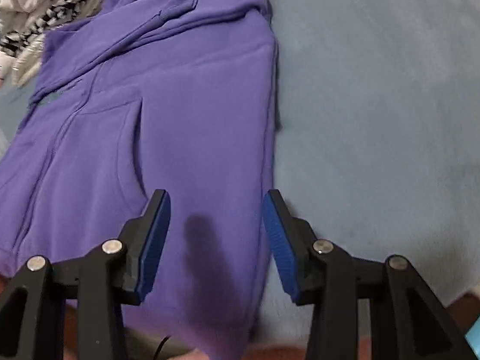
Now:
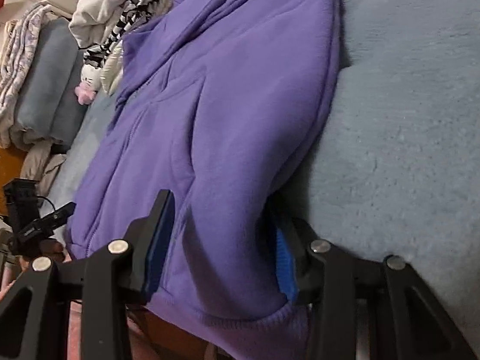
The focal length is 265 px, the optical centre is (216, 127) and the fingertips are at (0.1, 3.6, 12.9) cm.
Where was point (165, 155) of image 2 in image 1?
[108, 172]
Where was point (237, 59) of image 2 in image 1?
[175, 95]
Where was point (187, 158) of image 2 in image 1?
[137, 181]
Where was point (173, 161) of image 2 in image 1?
[122, 182]
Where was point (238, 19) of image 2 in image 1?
[173, 49]
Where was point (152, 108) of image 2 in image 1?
[79, 118]
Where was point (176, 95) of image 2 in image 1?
[107, 112]
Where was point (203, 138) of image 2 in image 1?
[152, 166]
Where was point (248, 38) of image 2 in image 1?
[186, 76]
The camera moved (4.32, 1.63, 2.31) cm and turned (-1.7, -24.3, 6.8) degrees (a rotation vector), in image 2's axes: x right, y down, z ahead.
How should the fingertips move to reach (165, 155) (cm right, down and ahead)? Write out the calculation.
Match in image 1: (108, 172)
Lens distortion: too large to triangulate
Depth by eye ~ 19.3 cm
Right of the camera = (x - centre x) * depth / focal length = (165 - 216) * 19.3 / 265 = -3.7 cm
Down from the camera = (y - centre y) * depth / focal length = (155 - 127) * 19.3 / 265 = 2.0 cm
From the fingertips = (right, down, depth) - fingertips = (-3.7, 2.0, 19.3) - (0.1, 3.6, 12.9) = (-3.8, -1.6, 6.4) cm
Between the fingers? no
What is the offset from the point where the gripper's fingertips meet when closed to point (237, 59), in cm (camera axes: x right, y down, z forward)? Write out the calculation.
Match in image 1: (175, 95)
Lens distortion: small
Without the rotation = (175, 95) rotated by (1.7, 24.3, -6.8) degrees = (285, 84)
Disparity in x = 285 - 237 = 48 px
Pixels from centre = 285 - 216 = 69 px
Depth = (focal length * move right - pixels from centre * move ahead) / disparity = (265 * 4.32 - 69 * 2.31) / 48 = (1144.8 - 159.39) / 48 = 985.41 / 48 = 20.5 cm
Right of the camera ~ 1.7 cm
Down from the camera ~ -5.4 cm
From the fingertips = (right, down, depth) - fingertips = (1.7, -5.4, 20.5) - (0.1, 3.6, 12.9) = (1.6, -9.0, 7.6) cm
Between the fingers? no
